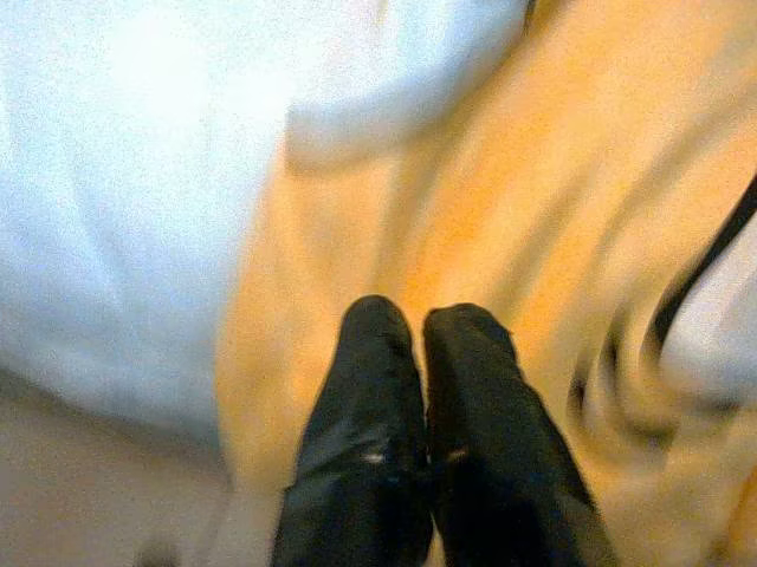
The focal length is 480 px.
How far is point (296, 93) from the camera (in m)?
0.218
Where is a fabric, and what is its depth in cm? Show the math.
Pixel: (576, 183)
Endpoints: (238, 282), (679, 282)
Size in pixels = 679 − 238 = 441 px
Actual size ≈ 15.9 cm
Depth = focal length × actual size / size in pixels = 480 × 15.9 / 441 = 17.3 cm
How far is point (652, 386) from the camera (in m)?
0.151
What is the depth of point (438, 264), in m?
0.174
